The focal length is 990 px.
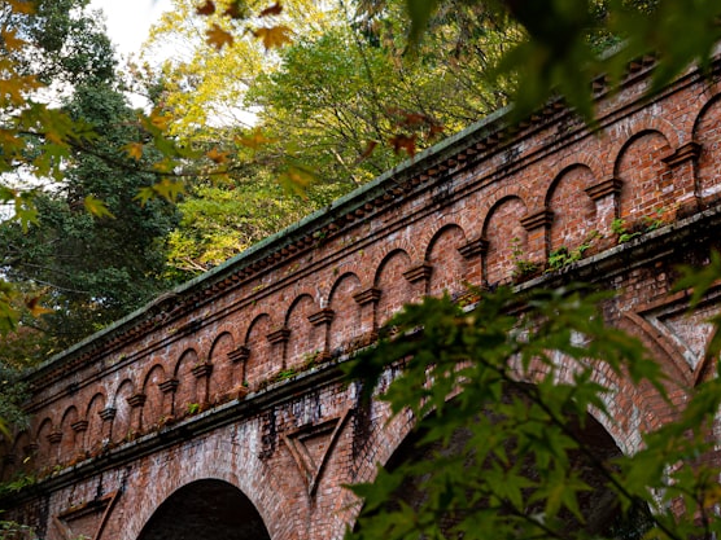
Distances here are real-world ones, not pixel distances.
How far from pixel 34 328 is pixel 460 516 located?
13.2 m

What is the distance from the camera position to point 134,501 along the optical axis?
12512 millimetres

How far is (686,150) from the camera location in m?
7.31

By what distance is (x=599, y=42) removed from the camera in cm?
1245

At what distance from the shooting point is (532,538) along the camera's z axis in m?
2.08

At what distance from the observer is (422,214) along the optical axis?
9561 mm

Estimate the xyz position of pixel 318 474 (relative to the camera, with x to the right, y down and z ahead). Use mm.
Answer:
(-411, 2017, 9752)

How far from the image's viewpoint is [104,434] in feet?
45.1

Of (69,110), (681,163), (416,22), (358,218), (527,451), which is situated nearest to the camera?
(416,22)

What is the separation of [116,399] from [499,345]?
12.3 meters

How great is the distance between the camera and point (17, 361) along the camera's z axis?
19.8m

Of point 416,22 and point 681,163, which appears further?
point 681,163

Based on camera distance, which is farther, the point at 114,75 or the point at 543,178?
the point at 114,75

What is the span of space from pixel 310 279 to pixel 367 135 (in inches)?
290

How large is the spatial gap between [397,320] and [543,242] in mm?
6209

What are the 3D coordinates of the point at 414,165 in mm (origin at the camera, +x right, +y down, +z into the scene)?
(532, -1032, 9696)

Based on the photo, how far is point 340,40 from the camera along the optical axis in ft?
58.4

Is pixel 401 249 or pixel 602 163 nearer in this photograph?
pixel 602 163

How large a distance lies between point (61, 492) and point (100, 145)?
7.43 m

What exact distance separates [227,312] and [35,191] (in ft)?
26.2

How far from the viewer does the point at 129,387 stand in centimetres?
1352

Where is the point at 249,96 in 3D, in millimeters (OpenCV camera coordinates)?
(-2195, -3454, 19735)

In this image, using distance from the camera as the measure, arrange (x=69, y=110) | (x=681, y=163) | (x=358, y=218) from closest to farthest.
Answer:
(x=681, y=163) < (x=358, y=218) < (x=69, y=110)
